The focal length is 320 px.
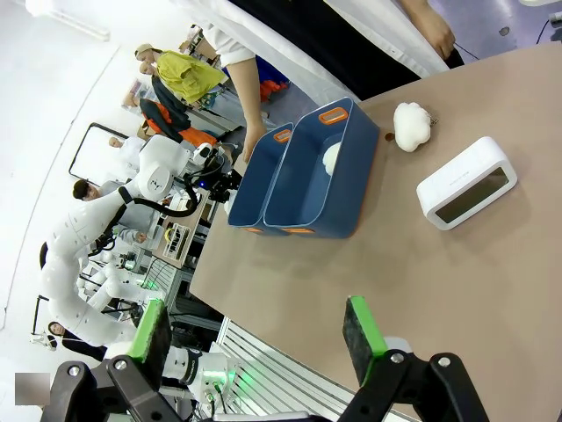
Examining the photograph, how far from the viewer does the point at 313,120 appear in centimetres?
70.9

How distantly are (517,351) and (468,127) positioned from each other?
0.35 m

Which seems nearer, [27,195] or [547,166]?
[547,166]

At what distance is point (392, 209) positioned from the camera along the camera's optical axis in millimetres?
522

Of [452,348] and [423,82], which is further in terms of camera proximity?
[423,82]

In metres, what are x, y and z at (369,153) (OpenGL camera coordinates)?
(0.171, 0.124, -0.596)

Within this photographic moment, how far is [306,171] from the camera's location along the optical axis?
749 mm

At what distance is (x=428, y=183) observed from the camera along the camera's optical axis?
39.1 cm

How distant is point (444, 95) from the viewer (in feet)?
1.65

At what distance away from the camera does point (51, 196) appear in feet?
12.23

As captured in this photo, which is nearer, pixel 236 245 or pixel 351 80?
pixel 351 80

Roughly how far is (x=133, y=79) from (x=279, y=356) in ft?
17.09

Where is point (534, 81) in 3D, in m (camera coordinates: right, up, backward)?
(0.391, 0.210, -0.345)

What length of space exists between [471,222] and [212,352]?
956 millimetres

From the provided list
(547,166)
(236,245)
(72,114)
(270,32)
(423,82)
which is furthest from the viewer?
(72,114)

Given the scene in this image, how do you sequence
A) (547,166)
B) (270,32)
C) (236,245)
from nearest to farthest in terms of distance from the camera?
(547,166) → (270,32) → (236,245)

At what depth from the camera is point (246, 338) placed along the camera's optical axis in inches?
39.80

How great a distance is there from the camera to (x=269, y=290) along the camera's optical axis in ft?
2.40

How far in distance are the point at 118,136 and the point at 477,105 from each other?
16.619 feet

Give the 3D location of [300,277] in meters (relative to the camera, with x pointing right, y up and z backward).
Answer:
(0.040, -0.126, -0.655)

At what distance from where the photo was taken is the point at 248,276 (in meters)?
0.84

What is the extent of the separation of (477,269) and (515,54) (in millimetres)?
375

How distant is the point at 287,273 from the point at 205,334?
220.0 centimetres
